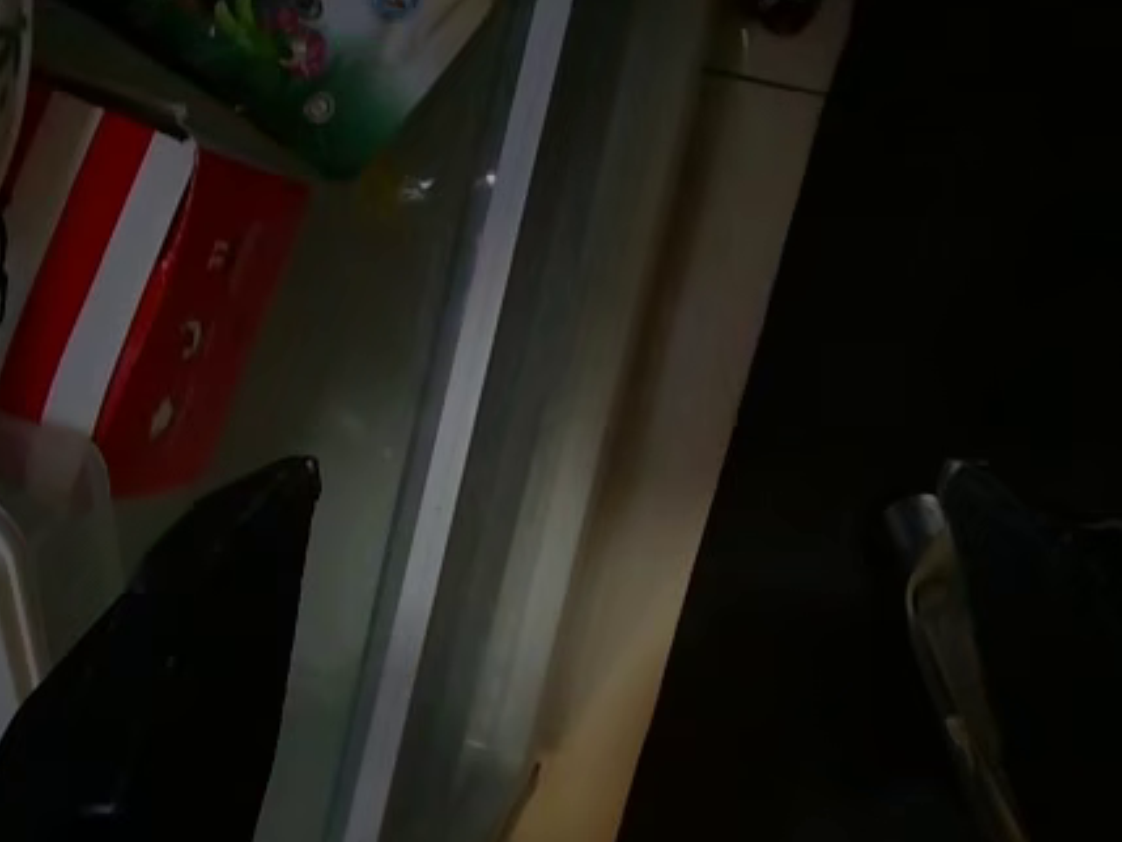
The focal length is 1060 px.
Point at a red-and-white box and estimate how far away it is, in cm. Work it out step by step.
Pixel: (103, 307)
Endpoints: (7, 412), (144, 118)
Apparent size = sqrt((144 - 7)**2 + (412 - 118)**2) = 324 px
Physical size ~ 8.4 cm
Distance = focal length * physical size / apparent size = 1060 * 8.4 / 324 = 27.5 cm
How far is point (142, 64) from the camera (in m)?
0.293
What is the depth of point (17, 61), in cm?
24.5
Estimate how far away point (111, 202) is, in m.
0.269
